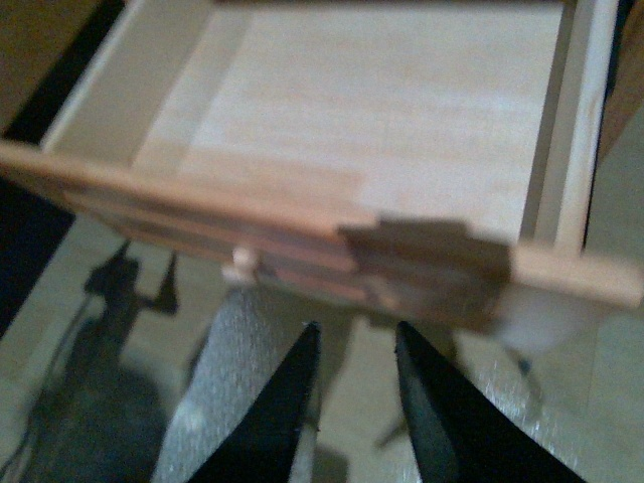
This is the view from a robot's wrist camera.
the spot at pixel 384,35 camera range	332 millimetres
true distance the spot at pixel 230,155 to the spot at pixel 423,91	161 millimetres
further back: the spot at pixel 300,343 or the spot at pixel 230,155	The spot at pixel 230,155
